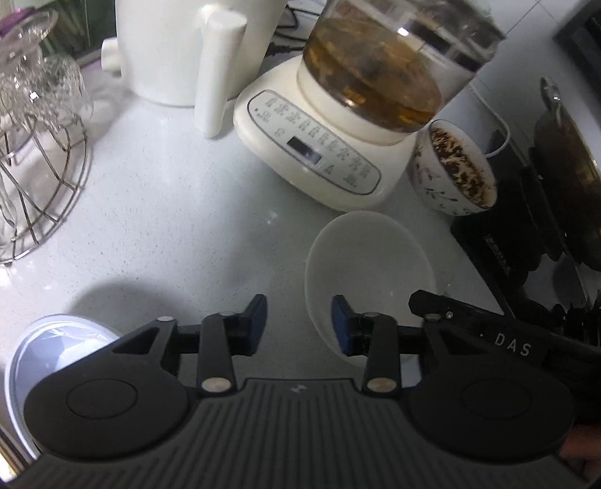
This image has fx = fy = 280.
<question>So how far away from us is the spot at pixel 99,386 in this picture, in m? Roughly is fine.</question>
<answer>Roughly 0.05 m.</answer>
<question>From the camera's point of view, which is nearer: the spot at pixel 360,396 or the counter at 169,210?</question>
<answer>The spot at pixel 360,396.</answer>
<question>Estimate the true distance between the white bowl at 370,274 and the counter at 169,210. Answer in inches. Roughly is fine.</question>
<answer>Roughly 7 in.</answer>
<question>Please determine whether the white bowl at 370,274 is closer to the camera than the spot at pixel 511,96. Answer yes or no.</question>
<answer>Yes.</answer>
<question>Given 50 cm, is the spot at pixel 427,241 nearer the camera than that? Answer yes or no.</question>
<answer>Yes.</answer>
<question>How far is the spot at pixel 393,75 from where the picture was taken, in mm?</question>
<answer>Roughly 198 mm.</answer>
